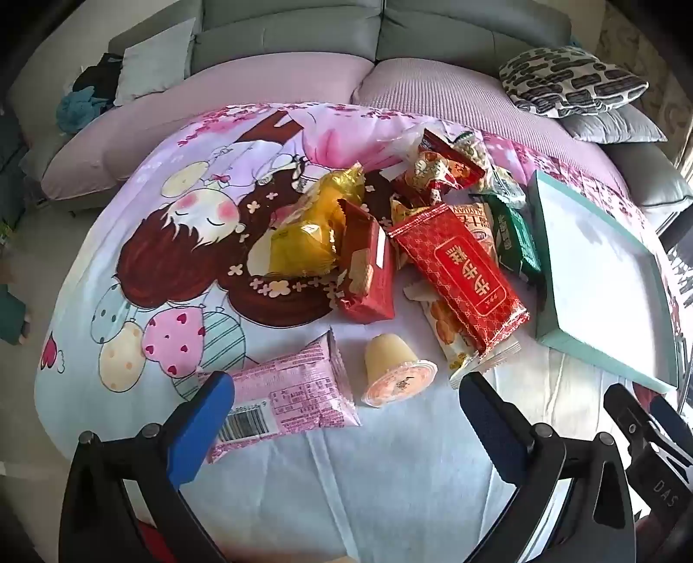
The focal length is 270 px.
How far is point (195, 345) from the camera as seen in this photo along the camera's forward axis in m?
0.18

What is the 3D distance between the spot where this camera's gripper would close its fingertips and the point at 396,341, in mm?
49

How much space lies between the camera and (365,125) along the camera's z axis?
31.9 centimetres

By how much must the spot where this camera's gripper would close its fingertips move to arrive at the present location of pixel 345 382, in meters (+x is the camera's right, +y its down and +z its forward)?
(0.000, 0.018, 0.030)

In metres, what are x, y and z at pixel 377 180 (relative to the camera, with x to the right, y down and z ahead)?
(0.034, -0.125, 0.264)

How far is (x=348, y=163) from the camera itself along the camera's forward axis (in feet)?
0.90

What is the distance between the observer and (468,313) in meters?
0.17

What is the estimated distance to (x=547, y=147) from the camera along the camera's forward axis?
0.35 metres

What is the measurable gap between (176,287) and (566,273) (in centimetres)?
38.7

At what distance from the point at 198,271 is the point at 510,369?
0.896 feet

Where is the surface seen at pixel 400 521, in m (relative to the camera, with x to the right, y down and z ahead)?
(0.037, 0.147, 0.126)

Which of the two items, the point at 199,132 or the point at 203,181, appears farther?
the point at 199,132

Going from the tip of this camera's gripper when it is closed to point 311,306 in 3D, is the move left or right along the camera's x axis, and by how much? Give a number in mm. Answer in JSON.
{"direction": "left", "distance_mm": 25}

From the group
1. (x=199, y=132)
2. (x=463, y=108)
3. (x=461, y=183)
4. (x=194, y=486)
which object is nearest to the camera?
(x=194, y=486)

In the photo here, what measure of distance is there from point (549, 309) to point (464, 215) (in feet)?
0.35

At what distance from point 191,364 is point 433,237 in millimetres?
207

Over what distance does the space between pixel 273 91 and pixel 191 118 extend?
7.83 inches

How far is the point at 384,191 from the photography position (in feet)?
0.84

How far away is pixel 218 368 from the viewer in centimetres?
17.6

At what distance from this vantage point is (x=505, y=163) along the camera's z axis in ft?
0.97

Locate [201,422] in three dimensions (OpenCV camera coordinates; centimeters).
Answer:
(-5.0, 4.3, 7.5)

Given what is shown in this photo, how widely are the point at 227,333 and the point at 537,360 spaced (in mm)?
250

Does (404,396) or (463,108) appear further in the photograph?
(463,108)

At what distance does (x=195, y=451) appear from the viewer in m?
0.07

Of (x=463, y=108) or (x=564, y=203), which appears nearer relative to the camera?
(x=564, y=203)

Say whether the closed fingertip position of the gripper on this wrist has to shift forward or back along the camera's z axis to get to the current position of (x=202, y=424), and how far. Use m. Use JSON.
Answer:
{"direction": "back", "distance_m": 0.055}

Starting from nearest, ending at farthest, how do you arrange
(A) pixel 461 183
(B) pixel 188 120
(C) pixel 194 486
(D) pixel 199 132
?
(C) pixel 194 486 < (A) pixel 461 183 < (D) pixel 199 132 < (B) pixel 188 120
